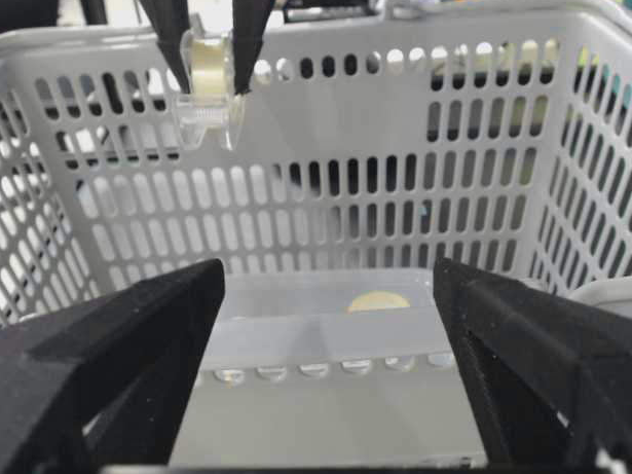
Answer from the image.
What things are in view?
A grey slotted basket, black gripper fingers, clear plastic items

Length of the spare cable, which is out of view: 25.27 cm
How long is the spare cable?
25.27 cm

How far back from the lens is pixel (248, 344)?
237 millimetres

Measure pixel (129, 452) to the shopping basket @ (402, 159), straight line.
407 millimetres

is the camera less than 360 millimetres away from the shopping basket @ (402, 159)
True or false?
False

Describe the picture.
Black gripper fingers are in front of a light grey slotted plastic basket, with clear plastic items in view.

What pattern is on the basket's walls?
The walls have rows of rounded, elongated slots.

